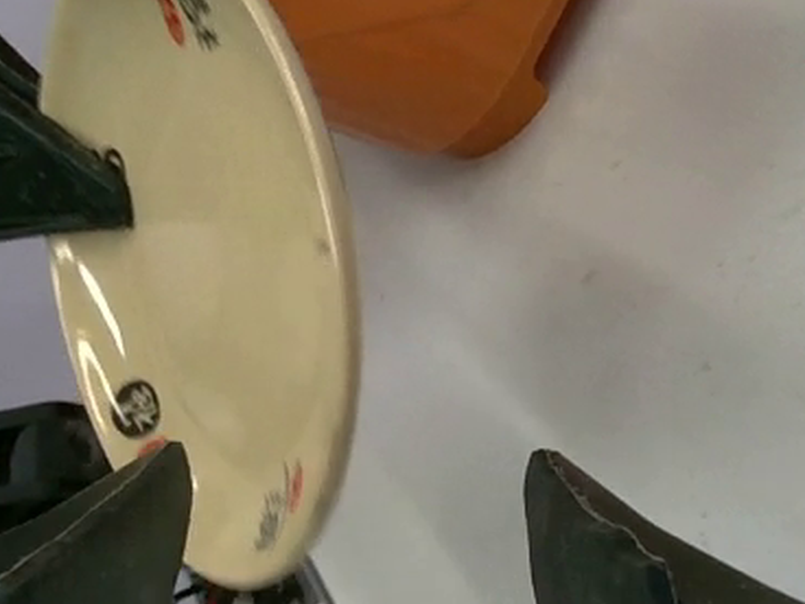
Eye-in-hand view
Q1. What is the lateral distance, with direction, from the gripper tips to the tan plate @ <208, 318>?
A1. Left: 4.2 centimeters.

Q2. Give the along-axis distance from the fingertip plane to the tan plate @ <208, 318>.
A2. 7.1 centimeters.

